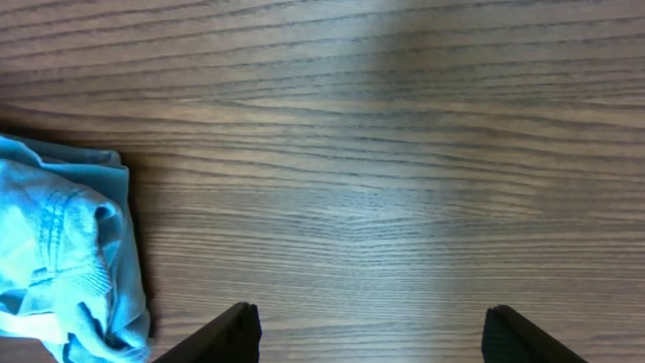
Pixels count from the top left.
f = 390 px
- distance, fingertips to the blue cloth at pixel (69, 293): 215 mm
